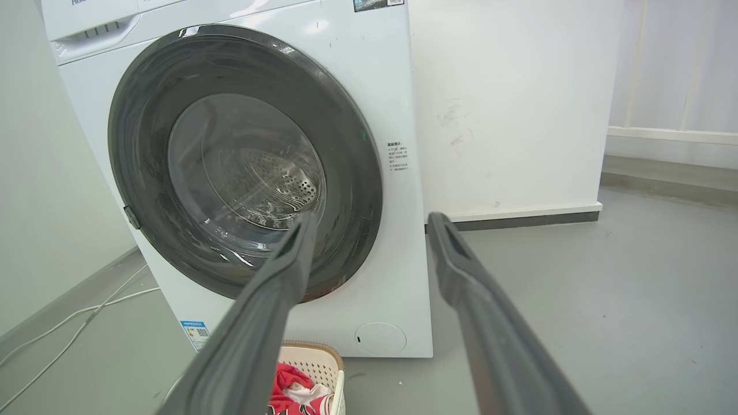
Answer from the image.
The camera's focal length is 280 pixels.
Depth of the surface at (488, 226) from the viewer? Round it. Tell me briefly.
It's 44 inches away.
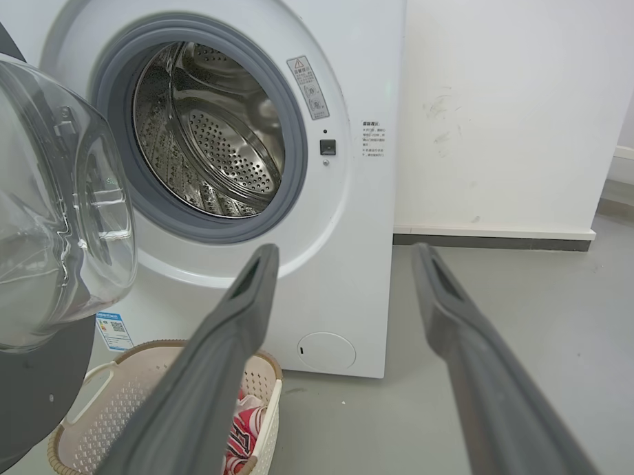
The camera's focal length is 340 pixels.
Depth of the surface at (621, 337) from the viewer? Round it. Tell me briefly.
It's 29 inches away.
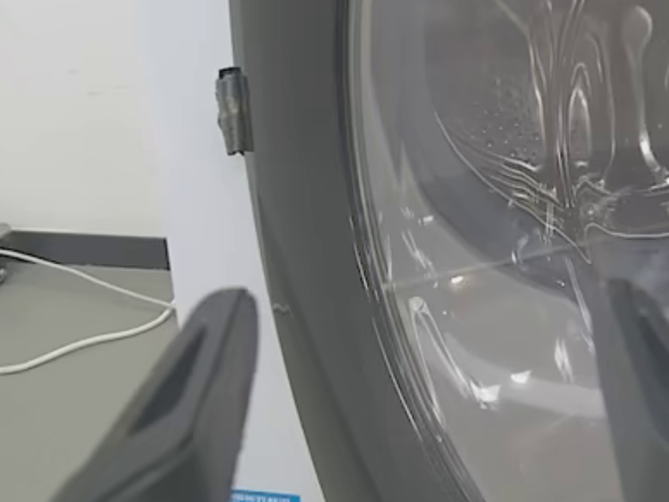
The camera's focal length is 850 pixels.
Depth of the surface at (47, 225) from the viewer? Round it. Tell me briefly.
It's 51 inches away.
